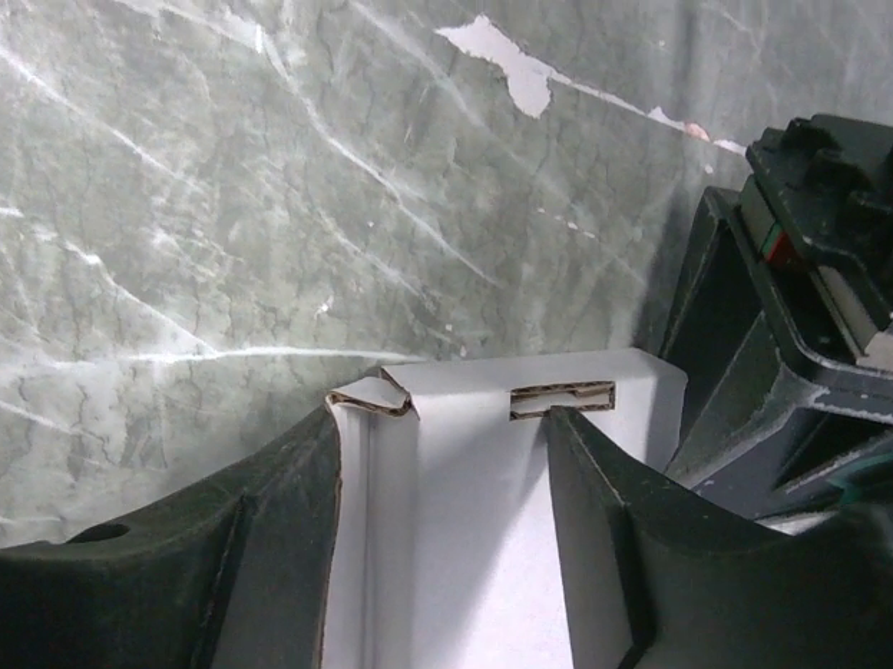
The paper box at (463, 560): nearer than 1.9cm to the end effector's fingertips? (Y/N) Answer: N
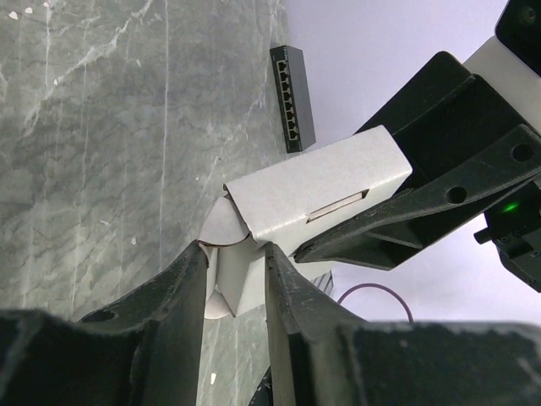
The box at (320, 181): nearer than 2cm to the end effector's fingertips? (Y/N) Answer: N
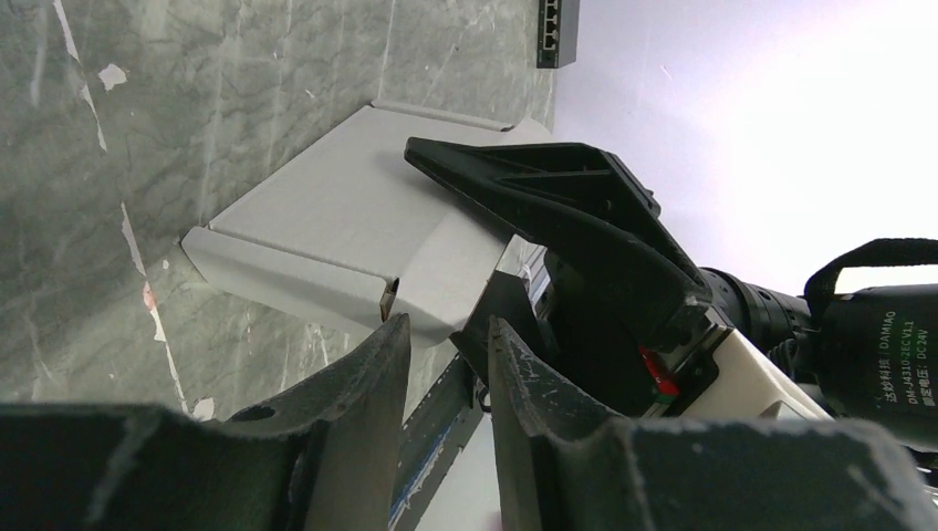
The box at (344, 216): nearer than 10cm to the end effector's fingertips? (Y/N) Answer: Y
